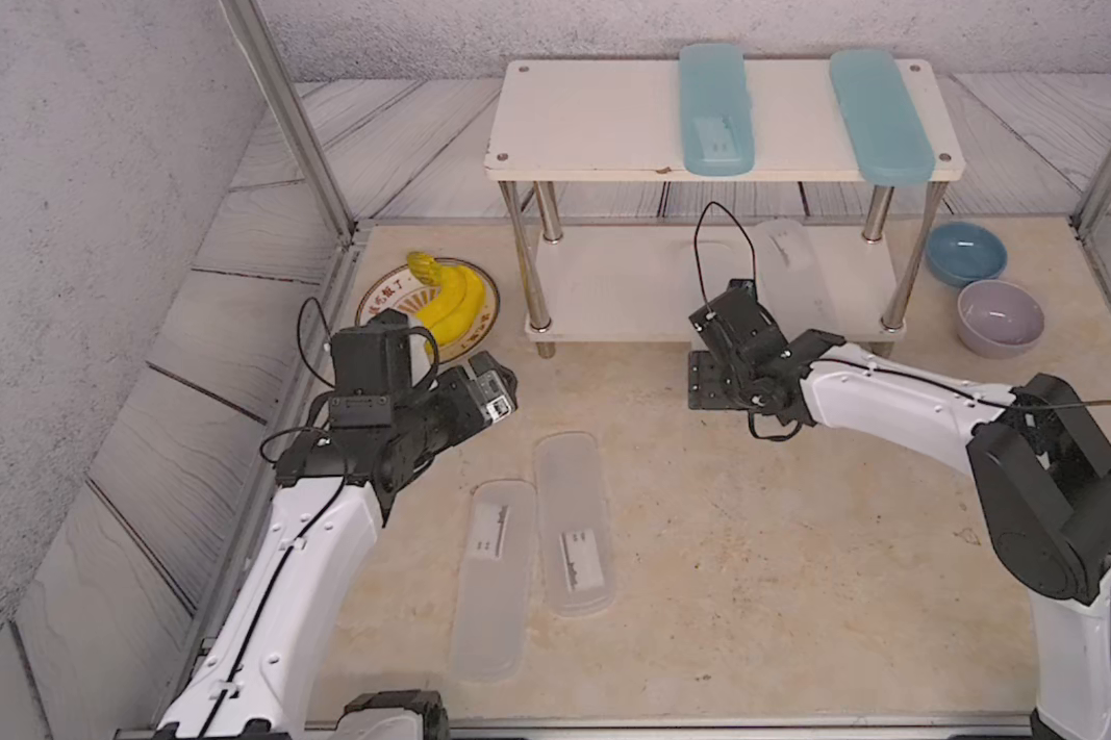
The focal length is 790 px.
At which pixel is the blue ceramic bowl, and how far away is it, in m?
(960, 254), 1.169 m
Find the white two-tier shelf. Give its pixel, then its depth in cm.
(611, 238), 112.7 cm
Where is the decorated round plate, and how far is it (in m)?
(396, 288), 1.145 m
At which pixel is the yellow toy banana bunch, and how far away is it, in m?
(453, 303), 1.065 m
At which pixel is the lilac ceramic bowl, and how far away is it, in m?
(995, 319), 1.081 m
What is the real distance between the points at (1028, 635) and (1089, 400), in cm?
33.7
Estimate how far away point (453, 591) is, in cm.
86.6
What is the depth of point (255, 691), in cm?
42.4
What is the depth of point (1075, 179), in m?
1.22
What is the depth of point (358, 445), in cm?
57.6
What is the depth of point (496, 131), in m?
0.86
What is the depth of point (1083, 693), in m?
0.60
